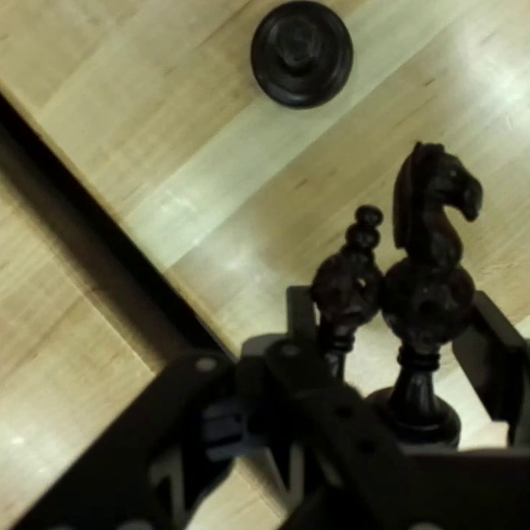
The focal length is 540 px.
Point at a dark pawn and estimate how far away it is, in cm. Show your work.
Location: (345, 284)
Edges: (310, 287), (378, 294)
Apparent size = √((378 - 310)² + (294 - 287)²) = 68 px
Real size ≈ 2.0 cm
Distance = focal length · real size / apparent size = 540 · 2.0 / 68 = 15.9 cm
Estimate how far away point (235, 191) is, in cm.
21.1
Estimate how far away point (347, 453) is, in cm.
8.5
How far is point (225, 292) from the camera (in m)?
0.220
